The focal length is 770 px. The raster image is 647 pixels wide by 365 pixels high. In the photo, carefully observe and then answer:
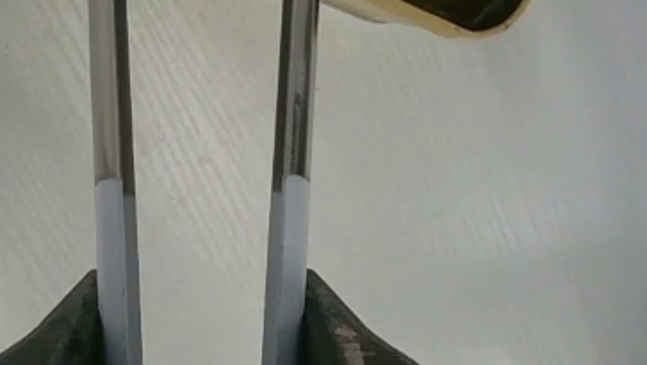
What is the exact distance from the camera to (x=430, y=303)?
34.0cm

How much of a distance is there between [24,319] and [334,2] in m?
0.153

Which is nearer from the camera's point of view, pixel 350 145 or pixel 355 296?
pixel 350 145

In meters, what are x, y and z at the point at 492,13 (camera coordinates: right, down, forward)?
(0.051, -0.052, 0.248)

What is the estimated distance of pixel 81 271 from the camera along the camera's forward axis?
0.261m

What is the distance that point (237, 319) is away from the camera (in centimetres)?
29.7

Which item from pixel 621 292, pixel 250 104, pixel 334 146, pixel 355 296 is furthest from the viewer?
pixel 621 292

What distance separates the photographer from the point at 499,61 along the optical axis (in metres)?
0.321

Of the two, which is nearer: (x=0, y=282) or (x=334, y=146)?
(x=0, y=282)

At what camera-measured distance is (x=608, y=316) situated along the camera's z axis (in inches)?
15.62

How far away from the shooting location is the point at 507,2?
0.810 ft

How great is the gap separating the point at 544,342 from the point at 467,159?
11.1 cm

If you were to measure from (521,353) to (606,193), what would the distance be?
0.274ft

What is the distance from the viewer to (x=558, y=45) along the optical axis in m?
0.333

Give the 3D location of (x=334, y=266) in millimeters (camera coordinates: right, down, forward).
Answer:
(3, 34, 311)

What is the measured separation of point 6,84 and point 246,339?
13.5 centimetres

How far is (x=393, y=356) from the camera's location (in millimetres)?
102

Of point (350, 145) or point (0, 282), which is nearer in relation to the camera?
point (0, 282)

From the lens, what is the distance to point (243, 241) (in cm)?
28.8

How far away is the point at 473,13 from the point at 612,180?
0.512 feet

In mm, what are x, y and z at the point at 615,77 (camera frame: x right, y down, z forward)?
(124, -45, 353)

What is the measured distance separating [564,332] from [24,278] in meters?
0.256

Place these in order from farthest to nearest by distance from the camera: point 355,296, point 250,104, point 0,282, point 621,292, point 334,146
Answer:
point 621,292
point 355,296
point 334,146
point 250,104
point 0,282
